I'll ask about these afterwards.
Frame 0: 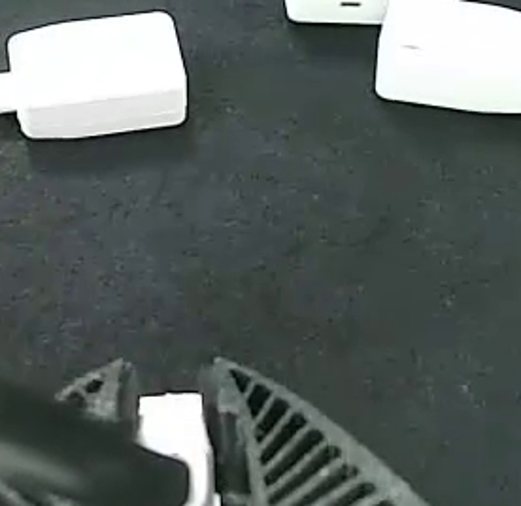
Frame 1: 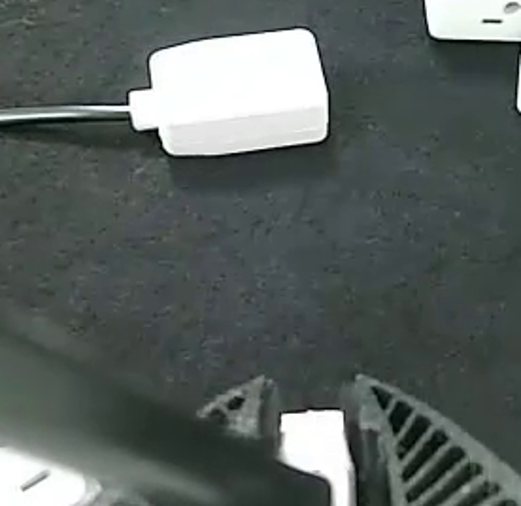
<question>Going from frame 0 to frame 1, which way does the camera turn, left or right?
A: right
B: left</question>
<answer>B</answer>
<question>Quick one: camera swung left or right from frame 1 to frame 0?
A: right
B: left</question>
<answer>A</answer>
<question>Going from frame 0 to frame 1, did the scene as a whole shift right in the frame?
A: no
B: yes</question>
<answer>B</answer>
